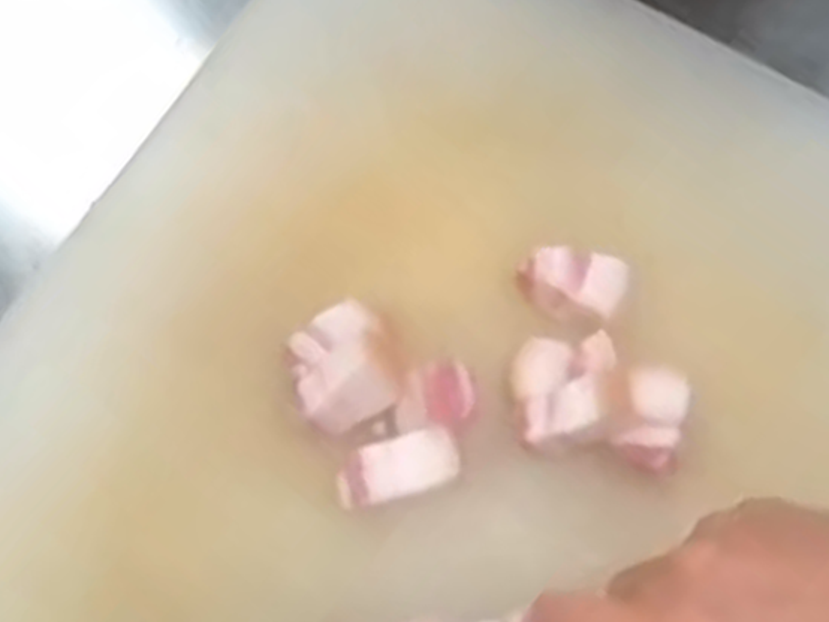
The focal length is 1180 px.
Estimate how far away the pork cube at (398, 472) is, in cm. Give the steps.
Edges: (336, 487), (458, 450)
Physical size: about 4.9 cm
Size in pixels = sqrt((458 - 336)^2 + (487 - 450)^2) = 127 px
Distance from the camera = focal length * physical size / size in pixels = 1180 * 4.9 / 127 = 45.5 cm
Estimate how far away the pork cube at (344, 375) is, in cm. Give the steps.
Edges: (319, 312), (372, 418)
Physical size: about 4.6 cm
Size in pixels = sqrt((372 - 319)^2 + (418 - 312)^2) = 119 px
Distance from the camera = focal length * physical size / size in pixels = 1180 * 4.6 / 119 = 45.6 cm
